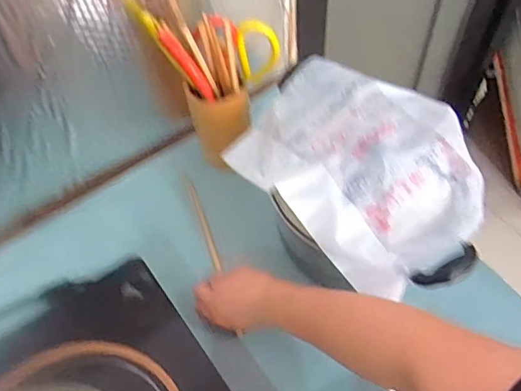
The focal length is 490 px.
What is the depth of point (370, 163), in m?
0.565
